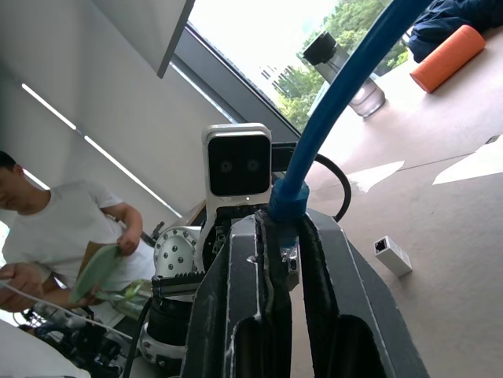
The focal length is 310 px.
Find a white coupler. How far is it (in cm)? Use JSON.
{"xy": [391, 254], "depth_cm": 29.0}
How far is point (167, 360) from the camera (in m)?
0.284
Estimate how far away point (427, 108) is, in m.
0.480
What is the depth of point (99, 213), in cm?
127.3
